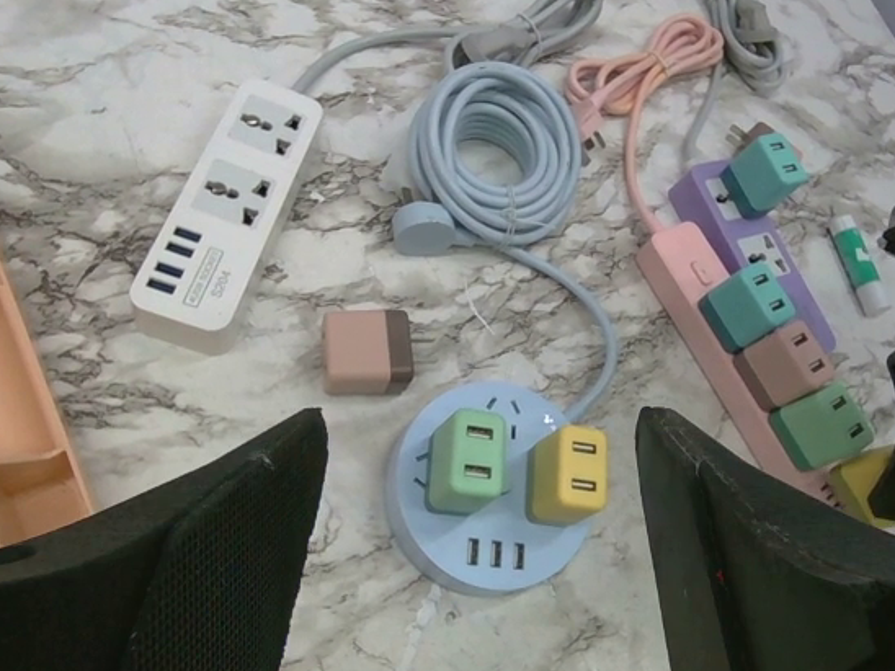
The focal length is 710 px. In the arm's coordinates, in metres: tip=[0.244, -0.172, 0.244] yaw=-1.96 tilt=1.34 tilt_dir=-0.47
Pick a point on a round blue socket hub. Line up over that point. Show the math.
Round blue socket hub: at (487, 554)
Going straight down, the gripper lands at: (336, 569)
Offset right in the image ≈ 0.069 m
Offset up in the image ≈ 0.007 m
Image right, in the arm's axes = (cos(yaw), sin(yaw)) = (cos(-1.96), sin(-1.96)) = (-0.379, -0.925)
Image up, in the arm's axes = (-sin(yaw), cos(yaw)) = (0.925, -0.379)
Move = offset right × image right + offset up × image up = 0.069 × (-0.379, -0.925) + 0.007 × (0.925, -0.379) = (-0.020, -0.066) m
New position = tip + move = (0.244, -0.172) + (-0.020, -0.066) = (0.224, -0.238) m
Distance to move = √((-0.020)² + (-0.066)²) = 0.069 m
Already lined up (within 0.02 m)? 0.069 ≥ 0.02, so no
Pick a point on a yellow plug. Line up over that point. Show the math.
Yellow plug: at (569, 453)
Going straight down, the gripper lands at: (336, 569)
Offset right in the image ≈ 0.093 m
Offset up in the image ≈ 0.047 m
Image right, in the arm's axes = (cos(yaw), sin(yaw)) = (cos(-1.96), sin(-1.96)) = (-0.379, -0.925)
Image up, in the arm's axes = (-sin(yaw), cos(yaw)) = (0.925, -0.379)
Move = offset right × image right + offset up × image up = 0.093 × (-0.379, -0.925) + 0.047 × (0.925, -0.379) = (0.008, -0.104) m
New position = tip + move = (0.244, -0.172) + (0.008, -0.104) = (0.252, -0.276) m
Distance to move = √(0.008² + (-0.104)²) = 0.104 m
Already lined up (within 0.02 m)? 0.104 ≥ 0.02, so no
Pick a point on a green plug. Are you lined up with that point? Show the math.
Green plug: at (467, 439)
Going straight down, the gripper lands at: (336, 569)
Offset right in the image ≈ 0.043 m
Offset up in the image ≈ 0.048 m
Image right, in the arm's axes = (cos(yaw), sin(yaw)) = (cos(-1.96), sin(-1.96)) = (-0.379, -0.925)
Image up, in the arm's axes = (-sin(yaw), cos(yaw)) = (0.925, -0.379)
Move = offset right × image right + offset up × image up = 0.043 × (-0.379, -0.925) + 0.048 × (0.925, -0.379) = (0.028, -0.058) m
New position = tip + move = (0.244, -0.172) + (0.028, -0.058) = (0.272, -0.230) m
Distance to move = √(0.028² + (-0.058)²) = 0.064 m
Lined up (within 0.02 m)? 0.064 ≥ 0.02, so no
